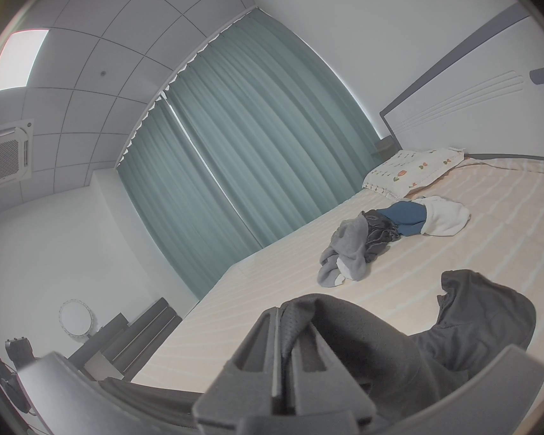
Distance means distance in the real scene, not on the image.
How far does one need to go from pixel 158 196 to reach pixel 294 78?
231.2cm

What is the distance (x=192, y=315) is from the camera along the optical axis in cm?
99.2

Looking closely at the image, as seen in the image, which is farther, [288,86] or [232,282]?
[288,86]

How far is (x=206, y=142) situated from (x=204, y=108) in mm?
428

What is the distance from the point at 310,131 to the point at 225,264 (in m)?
1.91

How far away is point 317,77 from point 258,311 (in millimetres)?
1973

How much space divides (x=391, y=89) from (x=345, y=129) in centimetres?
67.1

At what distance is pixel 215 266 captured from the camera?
2.20 meters

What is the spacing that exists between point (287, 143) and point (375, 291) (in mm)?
1531

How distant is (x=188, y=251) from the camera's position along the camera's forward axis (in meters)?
2.25

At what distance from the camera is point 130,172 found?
85.88 inches

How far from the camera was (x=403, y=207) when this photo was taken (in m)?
0.44

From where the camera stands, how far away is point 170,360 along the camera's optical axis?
1.825ft

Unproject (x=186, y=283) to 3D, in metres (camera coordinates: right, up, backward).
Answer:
(-1.456, -1.109, -2.486)

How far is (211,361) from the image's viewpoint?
44.1 centimetres

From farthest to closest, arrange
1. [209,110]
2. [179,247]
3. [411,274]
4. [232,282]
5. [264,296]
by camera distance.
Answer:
[179,247] → [209,110] → [232,282] → [264,296] → [411,274]

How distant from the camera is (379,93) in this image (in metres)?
0.88

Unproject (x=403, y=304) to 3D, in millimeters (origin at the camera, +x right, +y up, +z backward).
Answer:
(279, -183, -262)

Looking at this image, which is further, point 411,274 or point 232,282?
point 232,282

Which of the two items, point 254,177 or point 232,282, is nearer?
point 232,282

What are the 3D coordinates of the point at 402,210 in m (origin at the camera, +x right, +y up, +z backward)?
(0.417, 0.025, -0.436)

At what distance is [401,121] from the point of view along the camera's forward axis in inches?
32.62

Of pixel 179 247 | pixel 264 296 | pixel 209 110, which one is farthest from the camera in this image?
pixel 179 247
